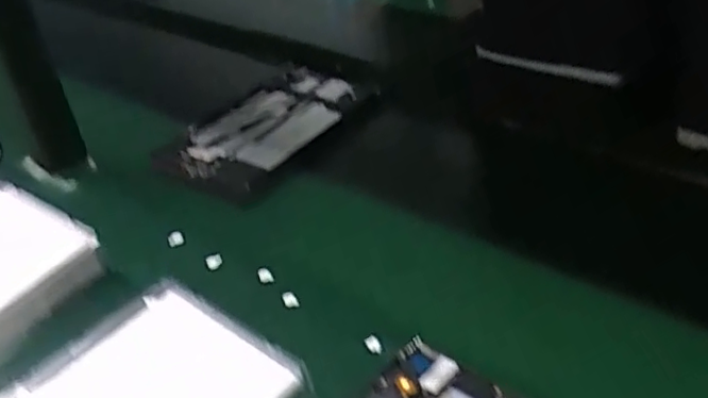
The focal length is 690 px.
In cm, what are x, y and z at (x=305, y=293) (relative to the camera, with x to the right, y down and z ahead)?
(-4.2, 8.1, 59.1)

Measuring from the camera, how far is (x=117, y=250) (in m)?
0.634

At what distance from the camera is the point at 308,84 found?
85.4cm

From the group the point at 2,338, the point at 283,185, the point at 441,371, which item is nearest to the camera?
the point at 441,371

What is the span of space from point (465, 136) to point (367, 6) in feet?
2.163

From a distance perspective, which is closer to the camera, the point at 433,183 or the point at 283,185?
the point at 283,185

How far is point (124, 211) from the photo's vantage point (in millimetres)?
687

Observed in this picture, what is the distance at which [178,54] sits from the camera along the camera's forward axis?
42.33 inches

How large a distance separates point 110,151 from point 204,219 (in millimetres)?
325

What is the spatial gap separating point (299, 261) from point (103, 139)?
1.535 feet

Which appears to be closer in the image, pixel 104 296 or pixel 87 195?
pixel 104 296

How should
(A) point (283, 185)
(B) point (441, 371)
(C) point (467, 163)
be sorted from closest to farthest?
(B) point (441, 371), (A) point (283, 185), (C) point (467, 163)

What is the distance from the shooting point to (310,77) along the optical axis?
87.2cm

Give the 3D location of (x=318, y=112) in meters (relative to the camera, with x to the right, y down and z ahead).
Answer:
(-0.041, -0.099, 0.784)

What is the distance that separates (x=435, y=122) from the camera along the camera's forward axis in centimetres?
74.9

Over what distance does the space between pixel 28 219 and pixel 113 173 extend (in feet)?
0.408

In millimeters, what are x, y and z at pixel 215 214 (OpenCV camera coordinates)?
(-134, 15, 660)

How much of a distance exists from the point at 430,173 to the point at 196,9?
2.680ft

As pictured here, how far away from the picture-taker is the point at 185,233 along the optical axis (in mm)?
647

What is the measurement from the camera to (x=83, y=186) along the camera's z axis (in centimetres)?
72.0

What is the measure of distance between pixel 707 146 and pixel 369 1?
809 millimetres

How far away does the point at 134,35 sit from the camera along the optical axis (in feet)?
3.685
